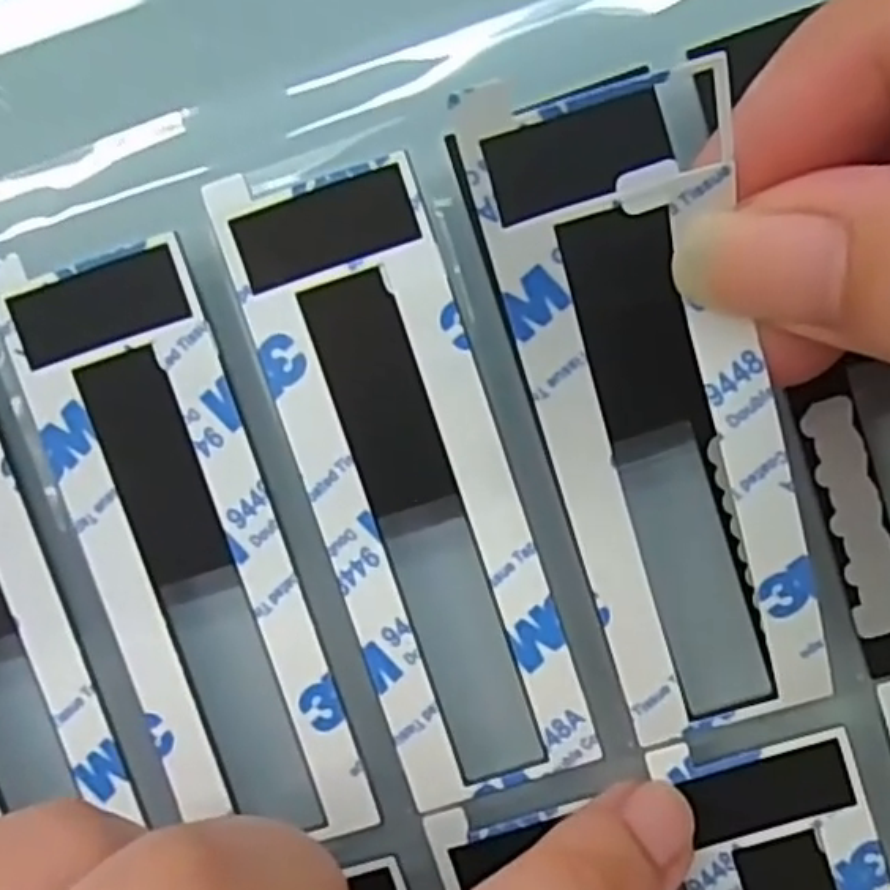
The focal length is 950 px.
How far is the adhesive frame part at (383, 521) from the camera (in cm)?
12.8
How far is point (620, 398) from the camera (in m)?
0.113
